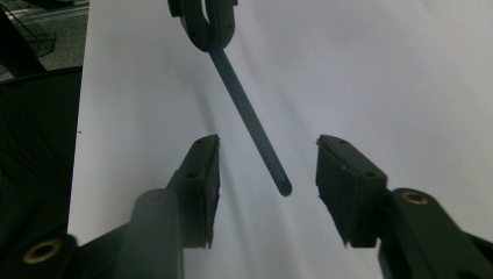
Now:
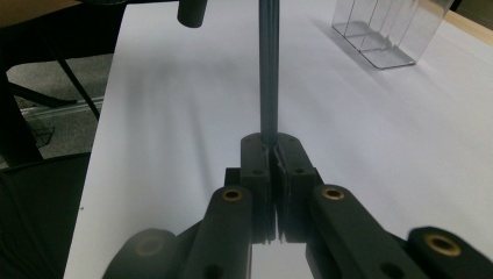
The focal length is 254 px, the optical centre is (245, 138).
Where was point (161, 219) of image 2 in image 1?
[161, 145]
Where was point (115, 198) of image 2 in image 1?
[115, 121]
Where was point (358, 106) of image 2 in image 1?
[387, 26]
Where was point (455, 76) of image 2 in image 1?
out of view
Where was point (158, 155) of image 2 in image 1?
[156, 76]
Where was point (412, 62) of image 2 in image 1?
out of view
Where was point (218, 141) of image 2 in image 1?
hidden
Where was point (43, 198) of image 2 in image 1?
[51, 113]
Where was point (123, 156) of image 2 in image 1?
[120, 76]
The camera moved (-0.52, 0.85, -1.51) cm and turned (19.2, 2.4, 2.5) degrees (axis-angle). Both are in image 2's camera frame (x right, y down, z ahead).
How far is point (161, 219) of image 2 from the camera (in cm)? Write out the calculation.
Same point in image 1: (161, 145)
Lens distortion: small
Without the rotation = (161, 145) rotated by (-19.2, -2.4, -2.5) degrees = (145, 240)
Parallax in y = 240 - 219 = 21 px
Pixels from centre = 240 - 138 = 102 px
Depth = (focal length * move down - pixels from centre * move ahead) / parallax = (254 * 0.85 - 102 * (-1.51)) / 21 = (215.9 - (-154.02)) / 21 = 369.92 / 21 = 17.6 cm
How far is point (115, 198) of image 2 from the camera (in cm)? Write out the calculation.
Same point in image 1: (115, 121)
Lens distortion: small
Without the rotation = (115, 121) rotated by (-19.2, -2.4, -2.5) degrees = (97, 215)
Parallax in x = 97 - 115 = -18 px
Pixels from centre = 97 - 245 = -148 px
Depth = (focal length * move right - pixels from centre * move ahead) / parallax = (254 * (-0.52) - (-148) * (-1.51)) / (-18) = (-132.08 - 223.48) / (-18) = -355.56 / (-18) = 19.8 cm
